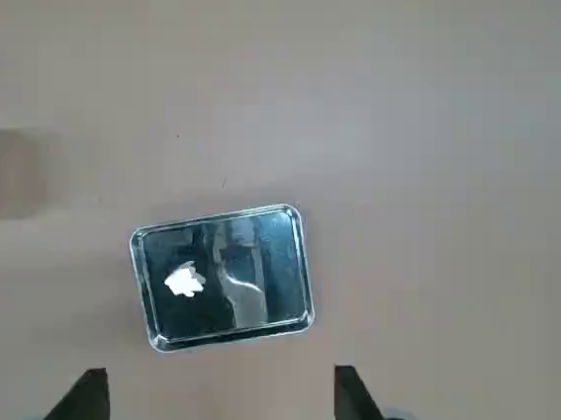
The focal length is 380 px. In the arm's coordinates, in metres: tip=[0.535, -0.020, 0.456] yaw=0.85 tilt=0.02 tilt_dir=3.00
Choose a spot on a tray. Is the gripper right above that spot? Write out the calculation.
Tray: pixel (223, 276)
Spot straight below the gripper: (244, 241)
Offset right in the image ≈ -0.034 m
Offset up in the image ≈ -0.054 m
Image right, in the arm's axes = (cos(yaw), sin(yaw)) = (cos(0.85), sin(0.85)) = (0.660, 0.751)
Image up, in the arm's axes = (-sin(yaw), cos(yaw)) = (-0.751, 0.660)
Move = offset right × image right + offset up × image up = -0.034 × (0.660, 0.751) + (-0.054) × (-0.751, 0.660) = (0.018, -0.061) m
Goal = tip + move = (0.535, -0.020) + (0.018, -0.061) = (0.553, -0.081) m
Length of the move = √(0.018² + (-0.061)²) = 0.064 m
Lined up (within 0.02 m)? 0.064 ≥ 0.02, so no
